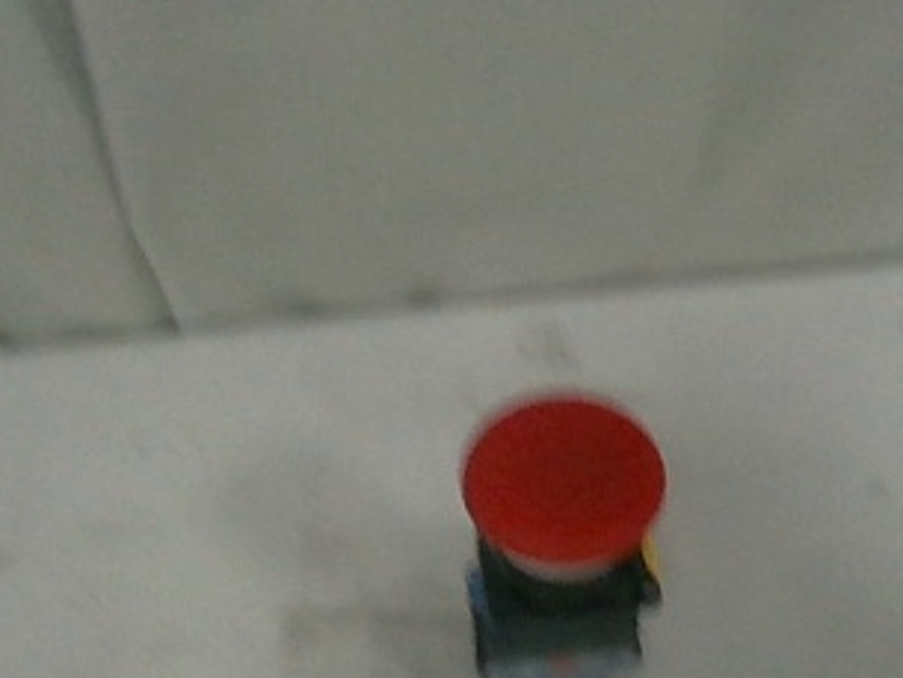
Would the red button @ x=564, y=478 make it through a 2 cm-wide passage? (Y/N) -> N
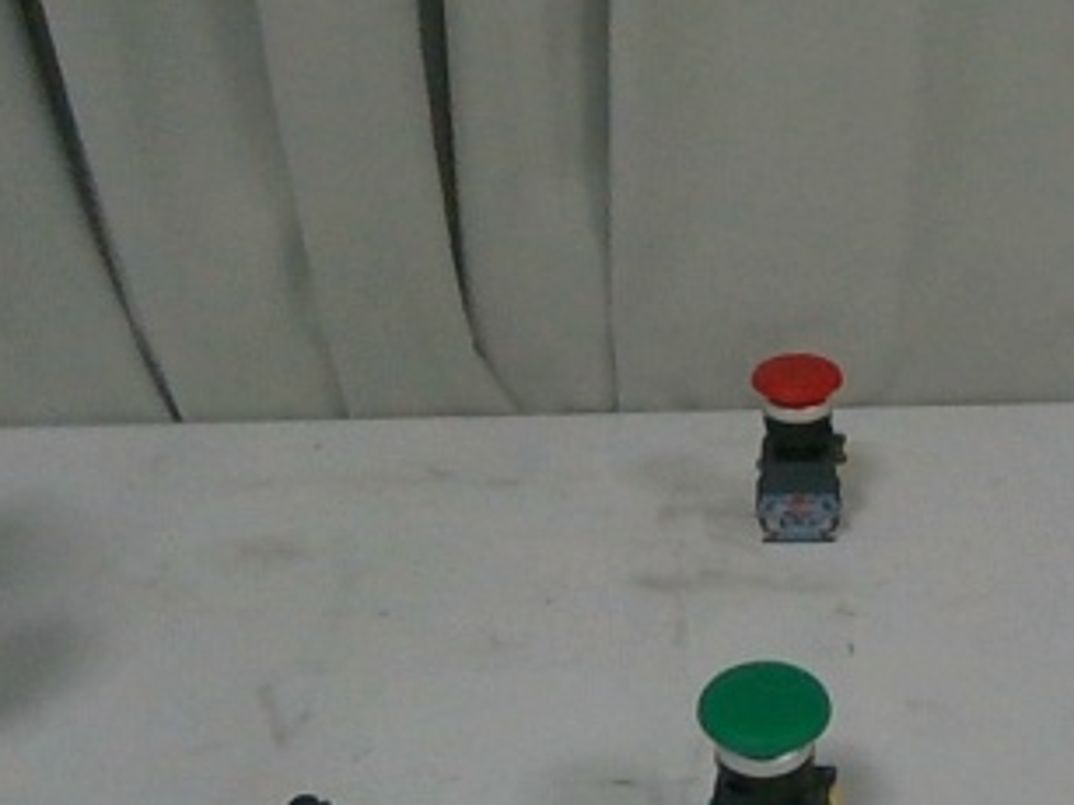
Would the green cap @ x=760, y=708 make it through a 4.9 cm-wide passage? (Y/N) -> Y
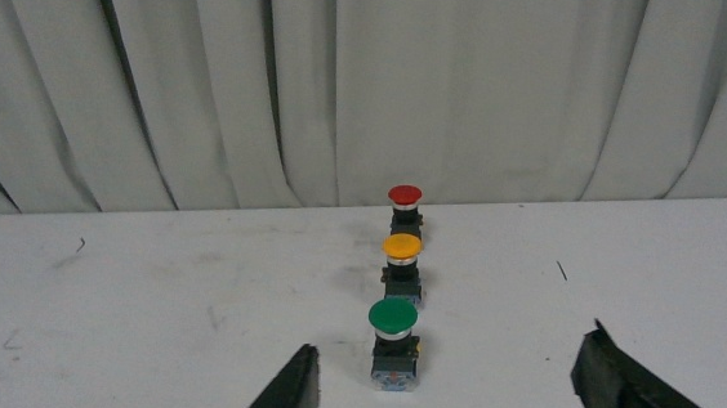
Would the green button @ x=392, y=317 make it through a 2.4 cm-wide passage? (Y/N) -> N
